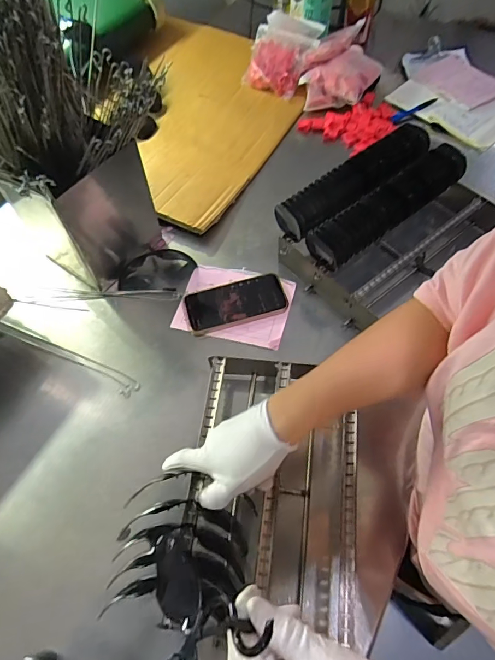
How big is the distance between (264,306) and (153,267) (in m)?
0.206

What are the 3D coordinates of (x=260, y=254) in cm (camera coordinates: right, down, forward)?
(2.3, -13.1, 73.4)

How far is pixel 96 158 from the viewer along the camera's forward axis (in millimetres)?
532

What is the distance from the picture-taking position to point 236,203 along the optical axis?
2.630 ft

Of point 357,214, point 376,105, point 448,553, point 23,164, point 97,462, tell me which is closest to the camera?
point 448,553

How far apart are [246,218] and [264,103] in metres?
0.332

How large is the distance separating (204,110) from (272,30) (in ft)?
0.772

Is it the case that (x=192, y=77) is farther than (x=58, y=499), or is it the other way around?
(x=192, y=77)

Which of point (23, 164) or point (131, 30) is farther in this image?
point (131, 30)

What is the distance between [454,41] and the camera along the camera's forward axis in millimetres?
1004

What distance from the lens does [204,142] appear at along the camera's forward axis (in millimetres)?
876

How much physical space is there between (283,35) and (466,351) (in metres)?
0.893

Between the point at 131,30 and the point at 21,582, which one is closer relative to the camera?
the point at 21,582

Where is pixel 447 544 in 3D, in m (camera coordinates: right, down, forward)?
(0.169, 0.181, 0.356)

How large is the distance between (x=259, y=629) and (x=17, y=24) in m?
0.530

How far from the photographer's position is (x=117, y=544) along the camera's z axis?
0.514 metres

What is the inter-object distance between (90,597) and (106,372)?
11.16 inches

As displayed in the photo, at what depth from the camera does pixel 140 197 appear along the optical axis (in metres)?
0.737

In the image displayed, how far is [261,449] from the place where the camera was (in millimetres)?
402

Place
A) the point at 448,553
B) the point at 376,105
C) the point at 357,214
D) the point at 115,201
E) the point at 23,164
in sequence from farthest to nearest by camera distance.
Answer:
the point at 376,105 > the point at 115,201 > the point at 357,214 > the point at 23,164 > the point at 448,553

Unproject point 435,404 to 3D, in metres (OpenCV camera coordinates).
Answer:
(0.189, 0.074, 0.423)

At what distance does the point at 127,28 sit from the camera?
96.7 centimetres

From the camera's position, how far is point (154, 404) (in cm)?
60.2
